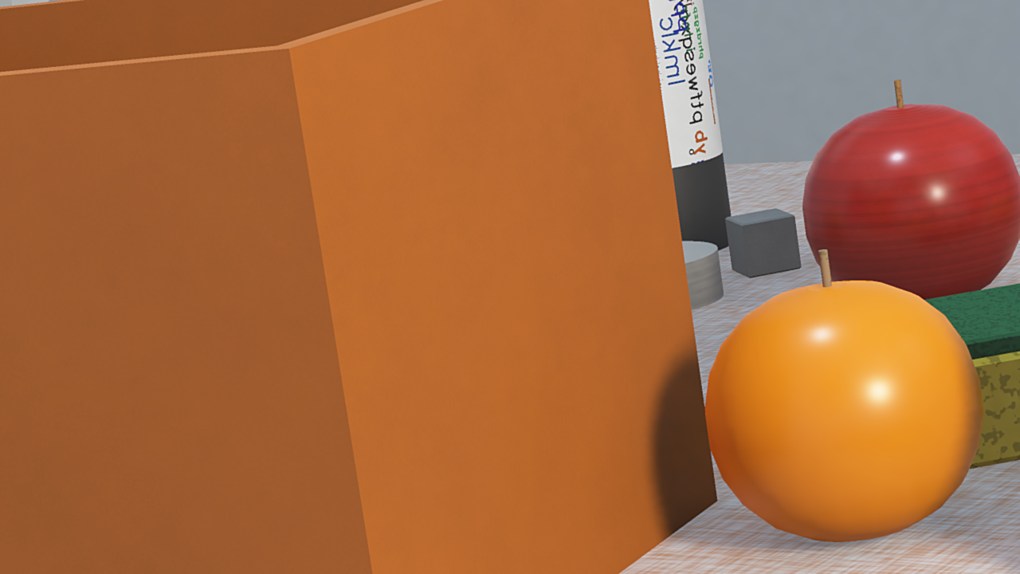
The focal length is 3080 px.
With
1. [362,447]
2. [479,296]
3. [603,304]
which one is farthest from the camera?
[603,304]

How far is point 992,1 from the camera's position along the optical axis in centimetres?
413.5

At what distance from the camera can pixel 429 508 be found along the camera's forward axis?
2.528 feet

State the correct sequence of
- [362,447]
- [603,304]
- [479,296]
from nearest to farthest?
[362,447], [479,296], [603,304]

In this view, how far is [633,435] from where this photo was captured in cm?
87.6

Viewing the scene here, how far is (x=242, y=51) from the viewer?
28.79 inches

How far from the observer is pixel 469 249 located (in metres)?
0.795

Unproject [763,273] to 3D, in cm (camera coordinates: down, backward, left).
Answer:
(-0.5, -126.2, -10.4)

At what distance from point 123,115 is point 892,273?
17.42 inches

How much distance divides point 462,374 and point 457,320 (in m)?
0.014

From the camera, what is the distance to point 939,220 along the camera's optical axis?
43.75 inches

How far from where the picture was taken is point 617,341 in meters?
0.869

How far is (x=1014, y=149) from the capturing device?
417.0cm

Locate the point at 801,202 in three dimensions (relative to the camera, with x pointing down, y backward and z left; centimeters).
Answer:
(-3.9, -142.5, -13.5)

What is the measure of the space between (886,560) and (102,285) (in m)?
0.230

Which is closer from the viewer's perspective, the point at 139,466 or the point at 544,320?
the point at 139,466

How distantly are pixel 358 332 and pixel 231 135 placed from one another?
5.7 centimetres

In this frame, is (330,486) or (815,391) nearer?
(330,486)

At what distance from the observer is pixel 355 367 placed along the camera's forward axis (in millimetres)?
742

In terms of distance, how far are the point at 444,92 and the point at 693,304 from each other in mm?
440

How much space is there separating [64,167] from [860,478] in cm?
23.0

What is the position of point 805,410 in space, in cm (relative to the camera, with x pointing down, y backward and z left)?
(3.3, -82.7, -7.9)
